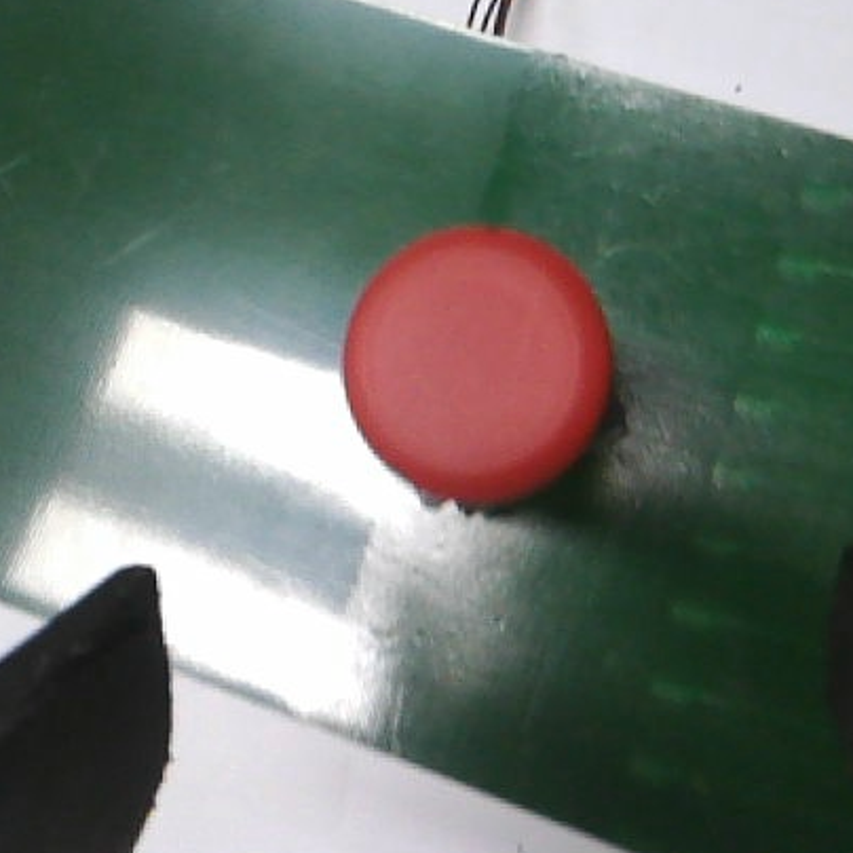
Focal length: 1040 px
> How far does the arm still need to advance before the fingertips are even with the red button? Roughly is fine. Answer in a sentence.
The approach depth from the fingertips to the red button is about 37 mm.
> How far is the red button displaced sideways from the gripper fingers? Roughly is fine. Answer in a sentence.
Measured left/right from the fingertips, the red button sits 5 mm left.
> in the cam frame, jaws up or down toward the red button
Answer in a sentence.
In this camera frame, the fingers aim at the red button once they move up.
